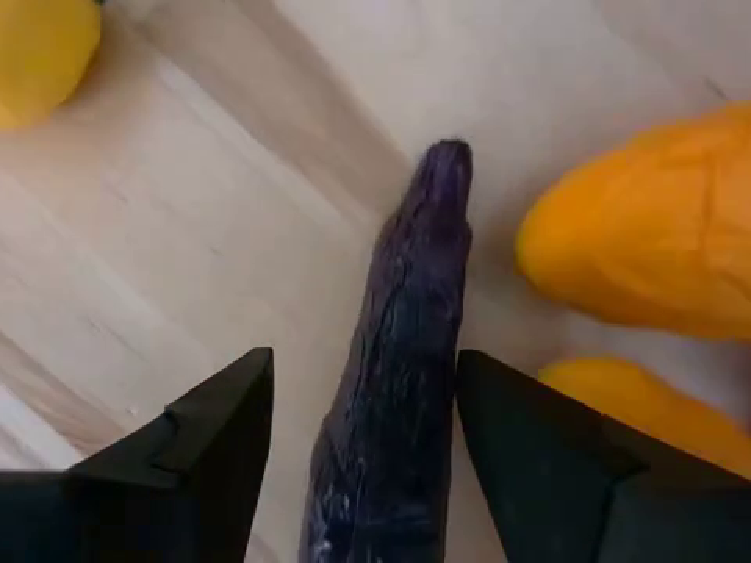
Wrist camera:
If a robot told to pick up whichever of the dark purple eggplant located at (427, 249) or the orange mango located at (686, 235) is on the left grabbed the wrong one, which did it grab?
The orange mango

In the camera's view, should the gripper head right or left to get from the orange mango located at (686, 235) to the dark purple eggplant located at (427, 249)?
Left

